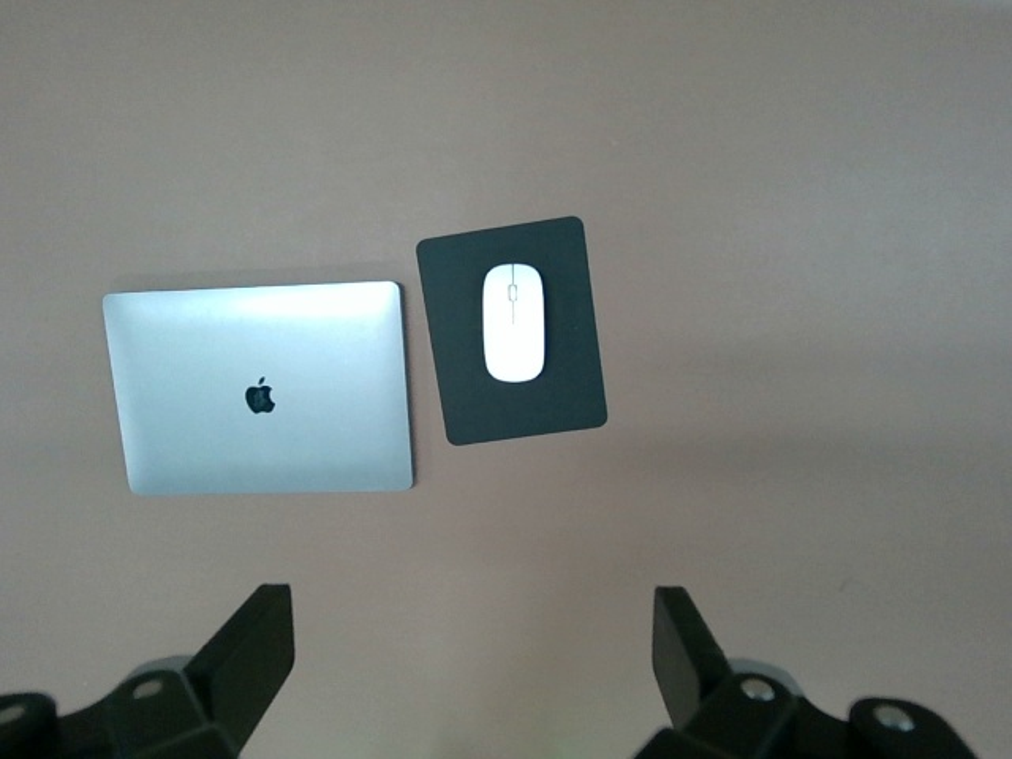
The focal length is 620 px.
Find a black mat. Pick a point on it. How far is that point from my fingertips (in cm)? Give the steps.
Where the fingertips would meet: pixel (472, 618), depth ~ 16.4 cm
Black mat: pixel (460, 397), depth ~ 62.2 cm
Forward = object depth - fingertip depth = 62.2 - 16.4 = 45.8 cm
Right of the fingertips ~ -4.0 cm
Down from the fingertips ~ -5.1 cm
Total distance = sqrt(forward**2 + right**2 + down**2) = sqrt(45.8**2 + (-4.0)**2 + (-5.1)**2) = 46.3 cm
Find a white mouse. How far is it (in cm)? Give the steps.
Position in the image: (514, 321)
Edge pixels: (513, 264), (513, 381)
Size in the image = 381 - 264 = 117 px
Real size ~ 11.2 cm
Distance = focal length * real size / size in the image = 620 * 11.2 / 117 = 59.4 cm
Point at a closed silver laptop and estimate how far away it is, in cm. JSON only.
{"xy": [255, 388], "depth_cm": 62.0}
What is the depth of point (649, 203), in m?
0.585
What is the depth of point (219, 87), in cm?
58.3
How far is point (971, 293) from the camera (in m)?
0.587
